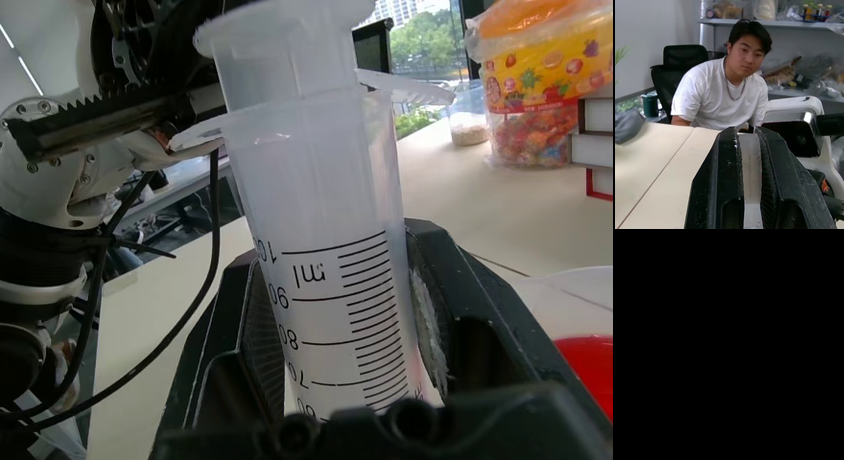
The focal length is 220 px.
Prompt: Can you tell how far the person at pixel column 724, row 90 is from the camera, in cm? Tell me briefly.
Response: About 104.5 cm.

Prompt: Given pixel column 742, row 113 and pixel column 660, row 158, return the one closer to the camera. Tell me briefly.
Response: Pixel column 660, row 158, I think.

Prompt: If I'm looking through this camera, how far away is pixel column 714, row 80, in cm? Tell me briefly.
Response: 101.4 cm from the camera.

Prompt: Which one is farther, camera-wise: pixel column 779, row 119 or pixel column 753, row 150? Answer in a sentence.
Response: Pixel column 779, row 119 lies farther out.

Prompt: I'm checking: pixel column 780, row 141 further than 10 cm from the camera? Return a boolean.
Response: False

